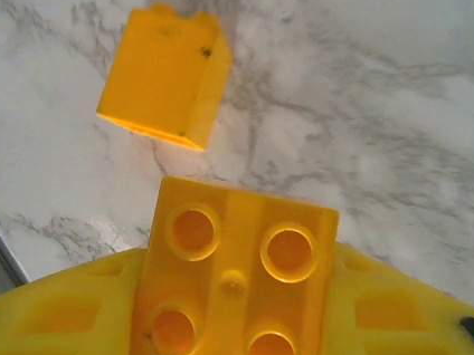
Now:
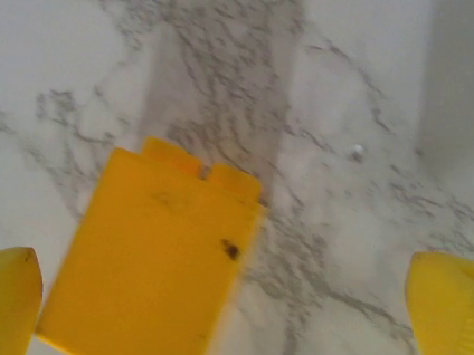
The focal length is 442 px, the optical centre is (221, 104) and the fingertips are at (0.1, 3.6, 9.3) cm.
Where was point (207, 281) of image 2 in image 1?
[193, 70]
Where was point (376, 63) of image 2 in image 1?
out of view
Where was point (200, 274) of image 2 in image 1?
[189, 67]
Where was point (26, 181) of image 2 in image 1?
[70, 63]
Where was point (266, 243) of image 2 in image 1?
[233, 79]
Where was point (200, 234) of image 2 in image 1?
[187, 47]
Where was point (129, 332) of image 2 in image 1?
[150, 103]
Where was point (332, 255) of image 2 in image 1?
[275, 80]
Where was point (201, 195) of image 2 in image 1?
[186, 27]
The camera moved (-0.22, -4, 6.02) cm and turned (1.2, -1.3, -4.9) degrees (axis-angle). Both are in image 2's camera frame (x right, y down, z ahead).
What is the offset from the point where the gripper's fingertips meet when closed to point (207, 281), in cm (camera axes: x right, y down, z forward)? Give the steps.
Same point in image 1: (193, 70)
Lens distortion: small
Corrected for the turn = (193, 70) rotated by (-1.2, 1.3, 4.9) degrees = (206, 77)
Disparity in y = 77 - 281 = -204 px
Pixels from centre = 77 - 104 = -27 px
Depth = (focal length · move down - pixels from centre · move ahead) / disparity = (442 · (-4) - (-27) · 6.02) / (-204) = (-1768 - (-162.54)) / (-204) = -1605.46 / (-204) = 7.9 cm
Right of the camera = (x - centre x) · depth / focal length = (207 - 221) · 7.9 / 442 = -0.3 cm
Down from the camera = (y - centre y) · depth / focal length = (281 - 104) · 7.9 / 442 = 3.2 cm
From the fingertips = (right, down, depth) - fingertips = (-0.3, 3.2, 7.9) - (0.1, 3.6, 9.3) = (-0.4, -0.4, -1.4) cm
If I closed now, would that point be between the fingertips? yes
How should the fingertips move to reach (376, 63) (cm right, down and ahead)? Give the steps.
Same point in image 1: out of view, so can't triangulate
Depth ≈ 11.5 cm
Right of the camera = (x - centre x) · depth / focal length = (376 - 221) · 11.5 / 442 = 4.0 cm
Down from the camera = (y - centre y) · depth / focal length = (63 - 104) · 11.5 / 442 = -1.1 cm
From the fingertips = (right, down, depth) - fingertips = (4.0, -1.1, 11.5) - (0.1, 3.6, 9.3) = (3.9, -4.7, 2.2) cm
If I closed now, would that point be between the fingertips? no
